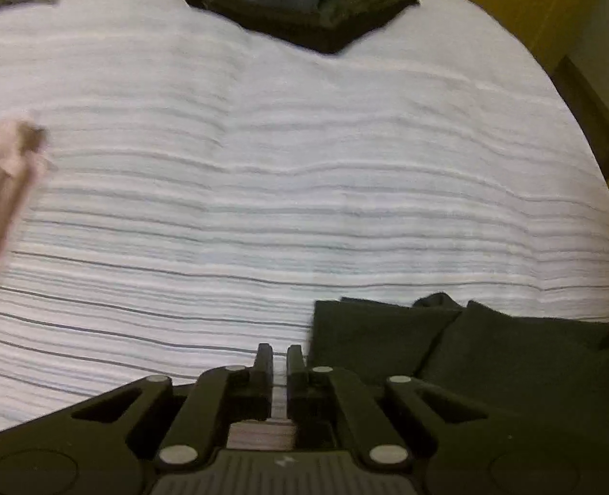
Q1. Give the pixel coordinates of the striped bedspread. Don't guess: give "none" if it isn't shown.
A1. (291, 175)

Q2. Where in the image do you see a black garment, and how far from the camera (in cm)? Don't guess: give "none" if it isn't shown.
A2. (507, 349), 19 centimeters

